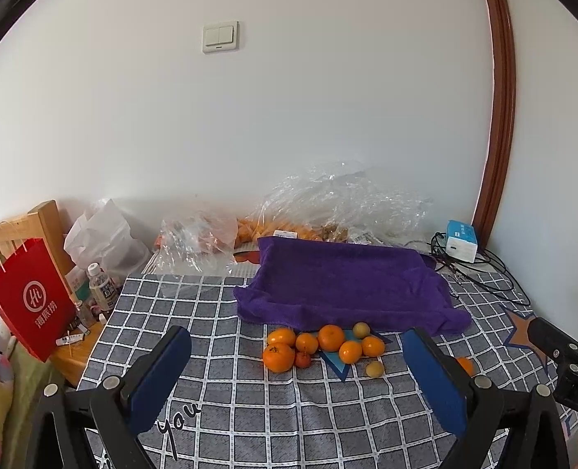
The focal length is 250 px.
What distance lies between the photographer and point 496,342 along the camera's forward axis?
30.6 centimetres

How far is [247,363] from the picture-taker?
0.311 m

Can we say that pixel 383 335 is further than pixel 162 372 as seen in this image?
Yes

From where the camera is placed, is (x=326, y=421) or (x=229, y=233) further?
(x=229, y=233)

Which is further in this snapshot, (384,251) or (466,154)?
(466,154)

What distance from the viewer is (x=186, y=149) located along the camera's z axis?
0.595 metres

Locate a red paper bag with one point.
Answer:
[34,299]

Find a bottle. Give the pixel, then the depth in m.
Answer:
(102, 287), 0.455 m

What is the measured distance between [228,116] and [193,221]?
0.884 feet

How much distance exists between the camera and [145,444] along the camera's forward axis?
0.184 m

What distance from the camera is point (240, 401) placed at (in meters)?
0.259

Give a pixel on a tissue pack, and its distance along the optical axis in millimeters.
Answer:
(462, 240), 539 millimeters

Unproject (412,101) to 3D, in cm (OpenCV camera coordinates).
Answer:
(31.7, -35.8, 54.2)

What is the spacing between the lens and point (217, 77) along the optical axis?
1.692 feet

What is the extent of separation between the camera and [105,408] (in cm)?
4.5

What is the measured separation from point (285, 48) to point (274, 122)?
0.646 feet

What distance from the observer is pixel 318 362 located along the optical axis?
32.1 centimetres

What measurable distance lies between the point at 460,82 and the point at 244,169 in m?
0.666

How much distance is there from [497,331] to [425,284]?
7.18 inches

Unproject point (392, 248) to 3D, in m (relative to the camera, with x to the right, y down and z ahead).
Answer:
(0.230, 0.028, 0.532)

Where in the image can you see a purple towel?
(343, 283)
